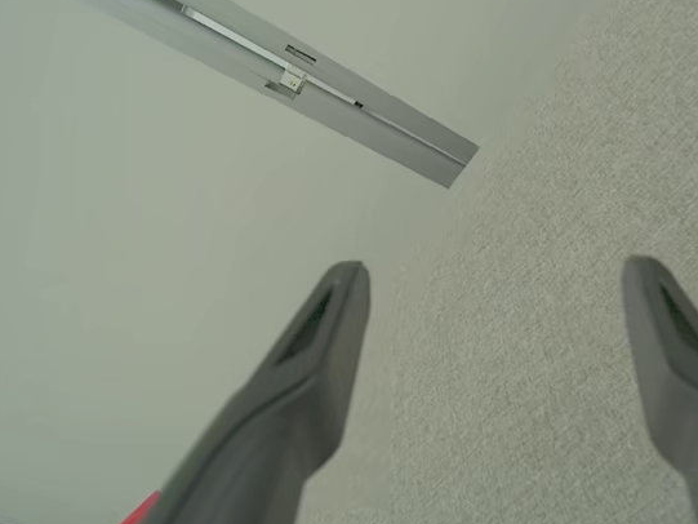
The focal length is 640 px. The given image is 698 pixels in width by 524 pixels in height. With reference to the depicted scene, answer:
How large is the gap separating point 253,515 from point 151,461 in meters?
1.18

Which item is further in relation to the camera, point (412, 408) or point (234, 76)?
point (234, 76)

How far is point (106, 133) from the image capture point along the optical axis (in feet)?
2.67

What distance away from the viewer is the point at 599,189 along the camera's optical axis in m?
0.27

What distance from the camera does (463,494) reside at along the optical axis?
10.62 inches

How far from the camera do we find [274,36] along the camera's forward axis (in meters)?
0.73

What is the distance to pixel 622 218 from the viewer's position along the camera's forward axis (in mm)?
242

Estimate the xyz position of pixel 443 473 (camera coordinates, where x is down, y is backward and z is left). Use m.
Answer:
(0.096, -0.292, -0.043)

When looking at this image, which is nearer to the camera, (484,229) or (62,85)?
(484,229)

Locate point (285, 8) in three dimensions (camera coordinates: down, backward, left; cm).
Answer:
(-27.9, -71.1, 6.8)

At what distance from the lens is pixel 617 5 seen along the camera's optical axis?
33.3 centimetres

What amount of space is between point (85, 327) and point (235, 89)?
0.44 m

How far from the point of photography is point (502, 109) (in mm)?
752

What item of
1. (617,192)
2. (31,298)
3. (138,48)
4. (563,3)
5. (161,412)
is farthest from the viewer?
(161,412)

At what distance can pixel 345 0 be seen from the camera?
699 mm

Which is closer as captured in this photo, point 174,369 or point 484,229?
point 484,229

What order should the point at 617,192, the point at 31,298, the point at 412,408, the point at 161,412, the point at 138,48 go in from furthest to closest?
the point at 161,412, the point at 31,298, the point at 138,48, the point at 412,408, the point at 617,192

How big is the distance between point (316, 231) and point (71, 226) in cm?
31.1

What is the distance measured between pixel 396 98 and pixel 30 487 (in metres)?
0.95

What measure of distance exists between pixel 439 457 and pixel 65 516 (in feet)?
3.84

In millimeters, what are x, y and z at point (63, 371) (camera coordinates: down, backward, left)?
(162, -1052, 419)

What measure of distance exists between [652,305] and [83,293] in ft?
3.16

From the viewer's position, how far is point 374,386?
41.1cm
